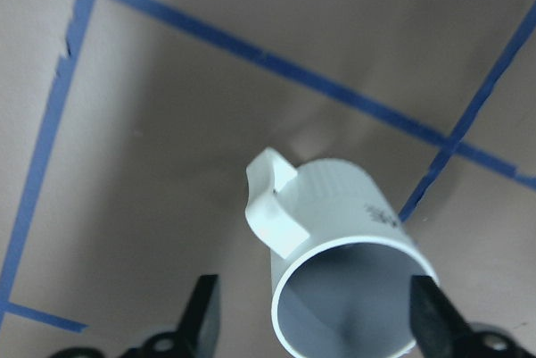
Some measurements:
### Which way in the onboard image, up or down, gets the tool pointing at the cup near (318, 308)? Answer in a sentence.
Nudge it down.

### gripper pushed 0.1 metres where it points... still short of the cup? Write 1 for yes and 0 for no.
0

